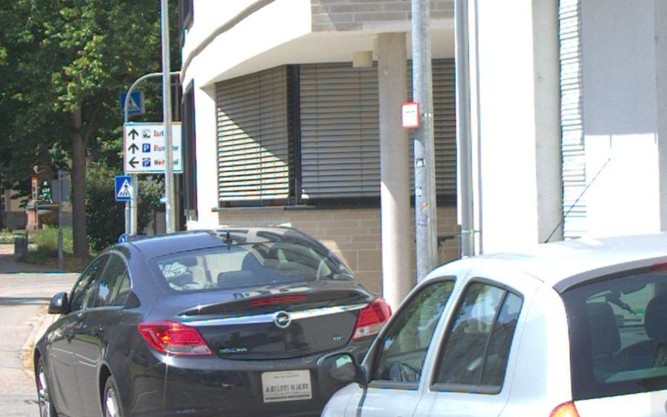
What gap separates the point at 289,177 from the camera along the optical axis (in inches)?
1316

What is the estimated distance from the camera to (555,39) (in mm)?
18914

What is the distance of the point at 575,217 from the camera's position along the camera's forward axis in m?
18.9

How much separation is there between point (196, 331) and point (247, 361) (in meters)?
0.35

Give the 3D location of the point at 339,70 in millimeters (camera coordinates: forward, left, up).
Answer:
(32076, -69, 1716)

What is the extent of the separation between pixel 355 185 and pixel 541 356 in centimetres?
2267

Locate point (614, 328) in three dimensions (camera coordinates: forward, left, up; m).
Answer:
(9.14, -1.00, -0.43)

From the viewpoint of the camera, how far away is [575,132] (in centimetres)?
1893

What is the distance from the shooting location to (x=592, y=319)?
9009 mm

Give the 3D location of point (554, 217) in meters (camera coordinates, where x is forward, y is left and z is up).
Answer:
(18.91, -1.63, -0.07)

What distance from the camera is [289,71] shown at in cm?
3270

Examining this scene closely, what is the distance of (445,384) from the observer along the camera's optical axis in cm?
1012

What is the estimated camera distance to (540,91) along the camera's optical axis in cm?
1925

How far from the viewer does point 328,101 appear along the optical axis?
1263 inches
